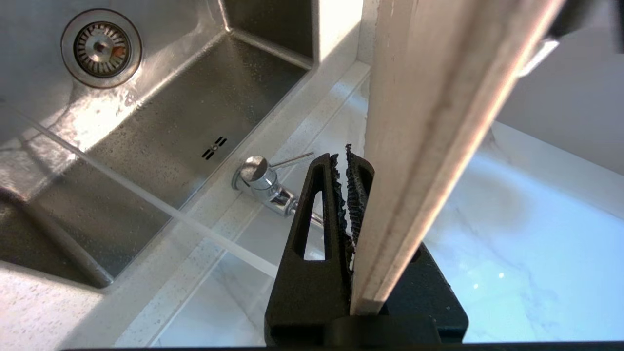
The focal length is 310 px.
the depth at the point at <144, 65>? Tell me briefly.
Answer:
In camera coordinates, the point at <144, 65> has a depth of 0.544 meters.
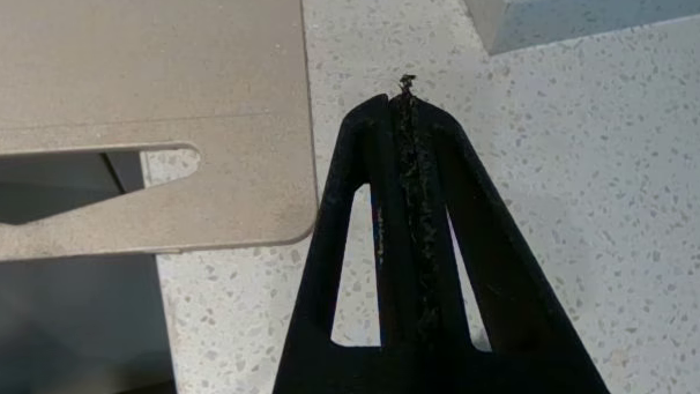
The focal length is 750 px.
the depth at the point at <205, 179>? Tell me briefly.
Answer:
In camera coordinates, the point at <205, 179> has a depth of 0.325 meters.
